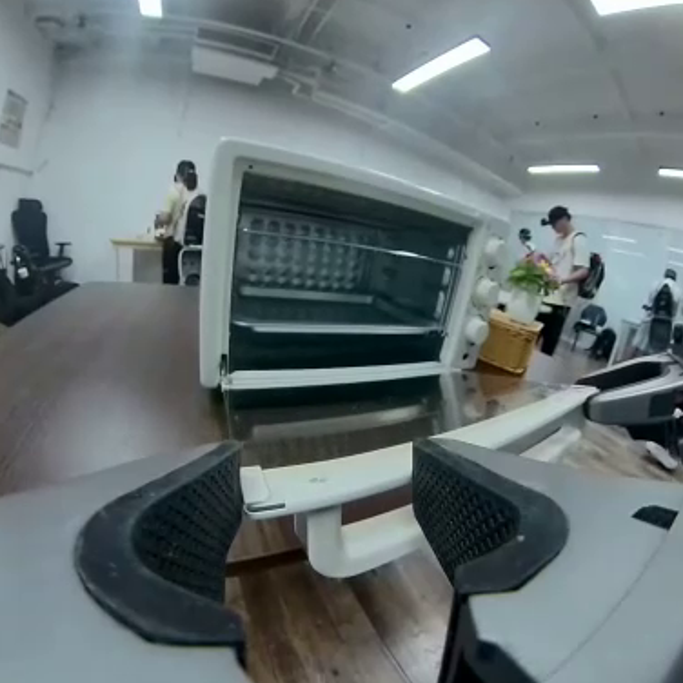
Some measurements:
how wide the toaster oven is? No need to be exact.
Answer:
Close to 0.25m.
